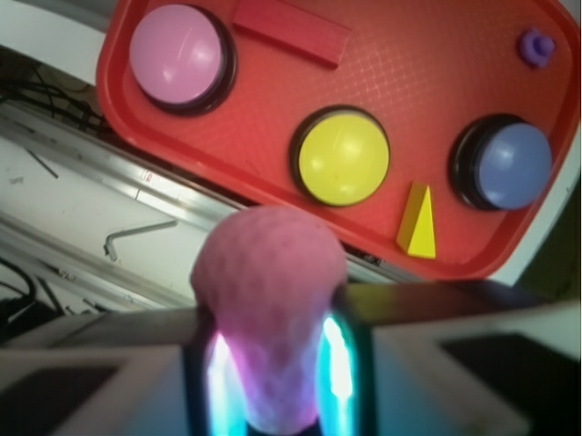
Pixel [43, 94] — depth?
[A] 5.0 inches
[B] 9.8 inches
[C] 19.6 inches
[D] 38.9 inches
B
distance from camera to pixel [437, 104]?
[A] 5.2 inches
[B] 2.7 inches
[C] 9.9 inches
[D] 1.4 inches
C
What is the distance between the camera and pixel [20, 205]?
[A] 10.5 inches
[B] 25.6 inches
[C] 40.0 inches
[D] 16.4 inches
A
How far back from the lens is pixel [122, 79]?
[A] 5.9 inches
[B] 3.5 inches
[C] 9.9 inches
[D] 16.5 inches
C
